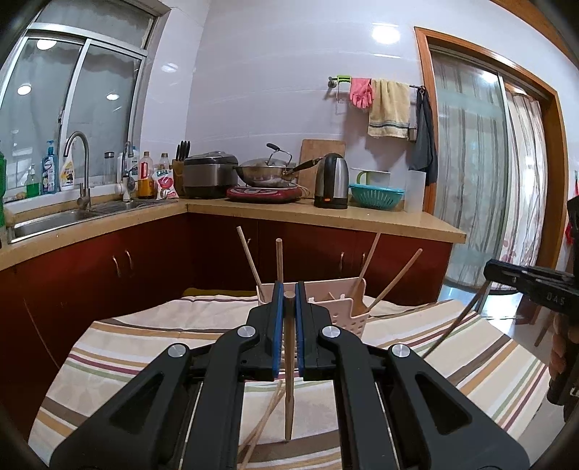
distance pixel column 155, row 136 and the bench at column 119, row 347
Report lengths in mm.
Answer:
1400 millimeters
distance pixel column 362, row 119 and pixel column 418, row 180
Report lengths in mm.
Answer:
499 millimeters
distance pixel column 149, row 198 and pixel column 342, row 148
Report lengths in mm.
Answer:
1126 millimeters
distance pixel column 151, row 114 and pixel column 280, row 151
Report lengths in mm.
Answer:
1002 millimeters
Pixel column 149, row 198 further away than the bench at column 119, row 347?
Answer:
yep
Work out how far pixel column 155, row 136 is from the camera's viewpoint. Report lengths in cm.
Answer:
121.1 centimeters
